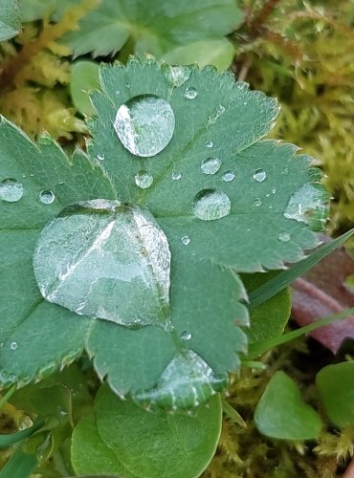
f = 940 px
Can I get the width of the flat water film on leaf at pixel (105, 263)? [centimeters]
1.1 centimeters
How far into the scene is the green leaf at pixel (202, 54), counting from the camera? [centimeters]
9.5 centimeters
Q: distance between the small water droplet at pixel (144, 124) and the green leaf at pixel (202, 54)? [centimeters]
1.8 centimeters
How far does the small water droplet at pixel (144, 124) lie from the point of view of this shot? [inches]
3.2 inches
